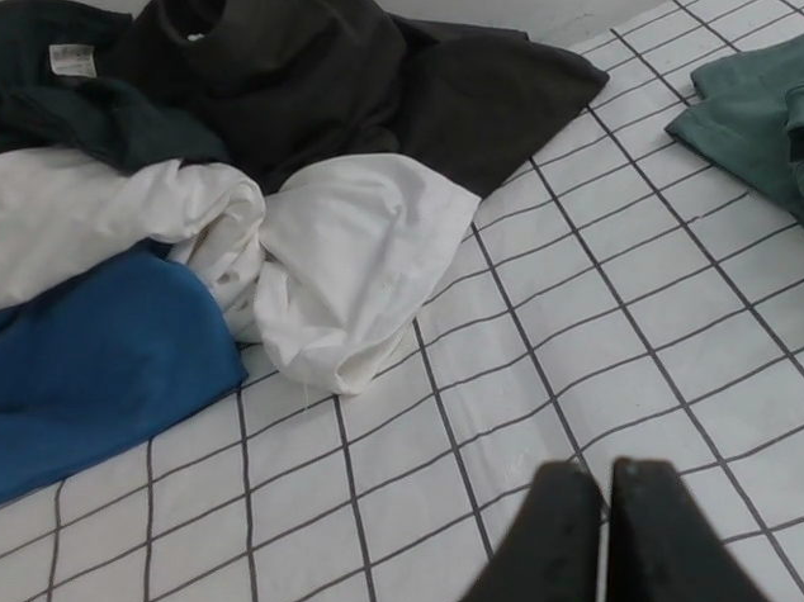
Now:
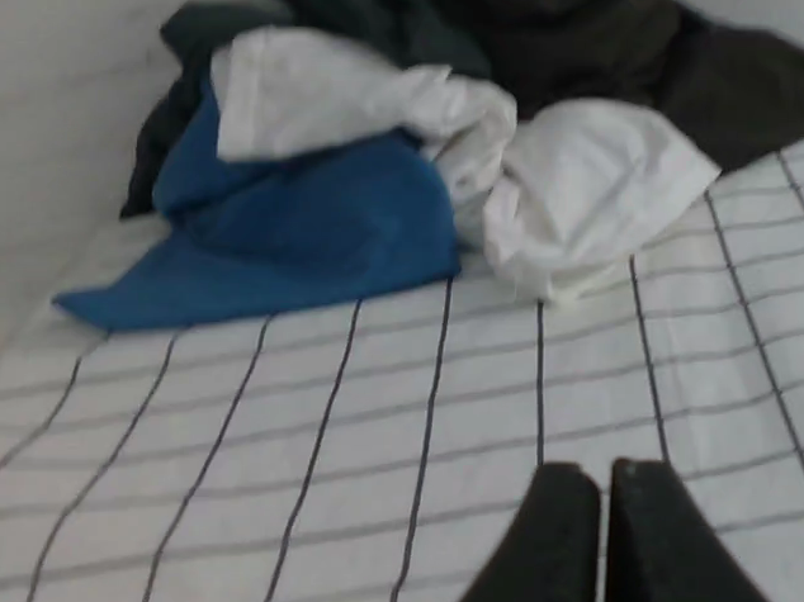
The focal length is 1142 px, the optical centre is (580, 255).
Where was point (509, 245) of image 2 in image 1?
[289, 344]
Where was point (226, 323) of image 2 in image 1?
[16, 501]
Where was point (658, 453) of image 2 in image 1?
[479, 548]
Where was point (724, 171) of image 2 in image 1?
[484, 197]
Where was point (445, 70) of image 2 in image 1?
[173, 165]
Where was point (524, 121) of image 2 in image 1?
[271, 196]
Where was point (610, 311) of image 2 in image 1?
[406, 390]
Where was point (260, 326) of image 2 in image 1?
[53, 495]
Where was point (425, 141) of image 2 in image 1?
[173, 245]
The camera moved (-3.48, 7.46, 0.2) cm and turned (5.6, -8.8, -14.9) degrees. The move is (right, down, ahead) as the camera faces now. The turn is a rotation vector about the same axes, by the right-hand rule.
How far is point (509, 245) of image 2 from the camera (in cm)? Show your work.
Match in image 1: (289, 344)
Lens distortion: small
Corrected for the turn = (289, 344) rotated by (-5.6, 8.8, 14.9) degrees = (440, 398)
Disparity in y = 398 - 245 = 153 px
Pixels from centre = 398 - 255 = 143 px
Depth = (focal length · move down - pixels from centre · move ahead) / disparity = (1142 · 7.46 - 143 · 0.2) / 153 = (8519.32 - 28.6) / 153 = 8490.72 / 153 = 55.5 cm
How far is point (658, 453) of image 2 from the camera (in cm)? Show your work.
Match in image 1: (479, 548)
Lens distortion: small
Corrected for the turn = (479, 548) rotated by (-5.6, 8.8, 14.9) degrees = (564, 653)
Disparity in y = 653 - 453 = 200 px
Pixels from centre = 653 - 255 = 398 px
Depth = (focal length · move down - pixels from centre · move ahead) / disparity = (1142 · 7.46 - 398 · 0.2) / 200 = (8519.32 - 79.6) / 200 = 8439.72 / 200 = 42.2 cm
